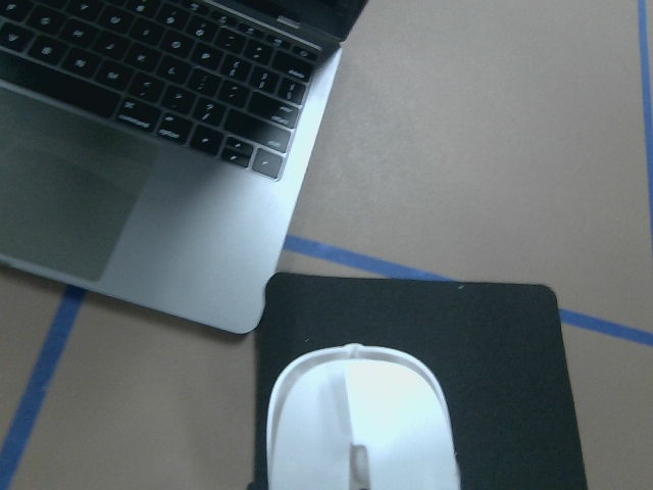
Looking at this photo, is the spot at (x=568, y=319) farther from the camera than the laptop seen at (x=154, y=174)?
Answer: yes
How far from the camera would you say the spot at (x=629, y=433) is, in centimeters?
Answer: Close to 31.7 centimeters.
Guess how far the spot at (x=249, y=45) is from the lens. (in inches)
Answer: Maybe 12.2 inches.
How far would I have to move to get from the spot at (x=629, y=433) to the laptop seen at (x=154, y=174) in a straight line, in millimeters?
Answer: My estimate is 347 millimeters.
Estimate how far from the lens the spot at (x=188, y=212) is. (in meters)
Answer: Depth: 0.266 meters.
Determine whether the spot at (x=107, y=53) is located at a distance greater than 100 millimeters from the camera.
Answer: yes
